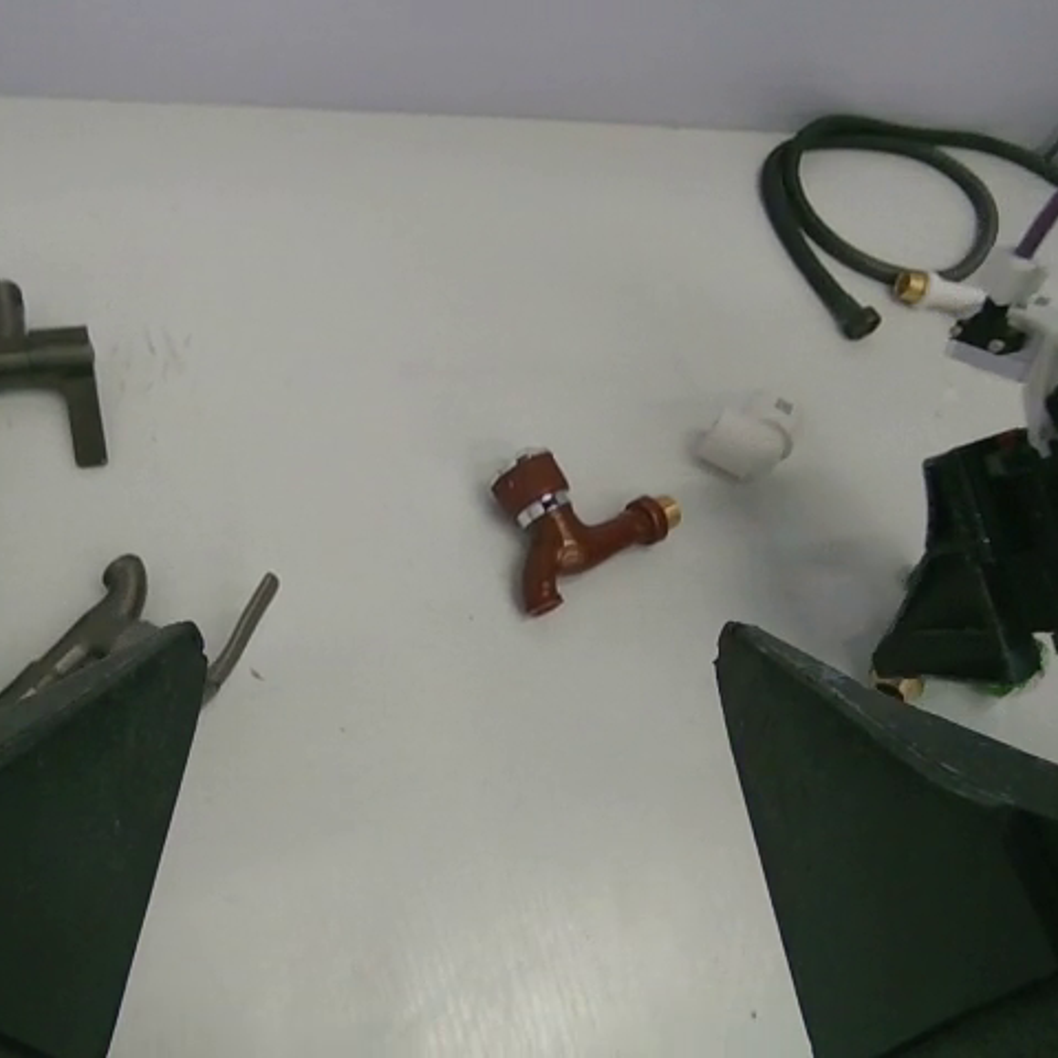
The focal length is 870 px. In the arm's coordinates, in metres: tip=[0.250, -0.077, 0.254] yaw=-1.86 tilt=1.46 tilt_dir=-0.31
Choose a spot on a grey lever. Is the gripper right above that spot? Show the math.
Grey lever: at (18, 358)
Going straight down, the gripper lands at: (328, 900)
Offset right in the picture ≈ -0.177 m
Offset up in the picture ≈ 0.241 m
Picture right, in the arm's axes = (cos(yaw), sin(yaw)) = (cos(-1.86), sin(-1.86)) = (-0.285, -0.958)
Picture up, in the arm's axes = (-sin(yaw), cos(yaw)) = (0.958, -0.285)
Move = offset right × picture right + offset up × picture up = -0.177 × (-0.285, -0.958) + 0.241 × (0.958, -0.285) = (0.281, 0.101) m
Goal = tip + move = (0.250, -0.077) + (0.281, 0.101) = (0.531, 0.024) m
Length of the move = √(0.281² + 0.101²) = 0.299 m
Lined up (within 0.02 m)? 0.299 ≥ 0.02, so no
